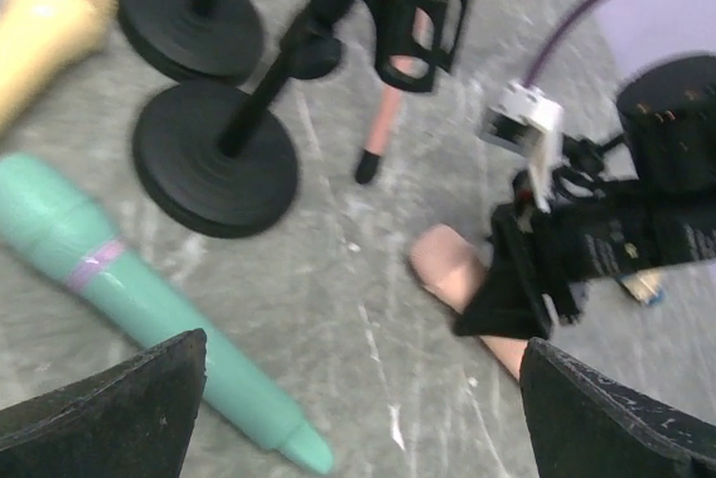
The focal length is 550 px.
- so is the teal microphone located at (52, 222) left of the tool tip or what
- Yes
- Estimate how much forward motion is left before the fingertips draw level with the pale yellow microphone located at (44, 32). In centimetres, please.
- Around 21.0cm
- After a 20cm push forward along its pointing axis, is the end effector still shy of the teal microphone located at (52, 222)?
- No
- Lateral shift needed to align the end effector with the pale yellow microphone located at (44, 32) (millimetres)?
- Left 182mm
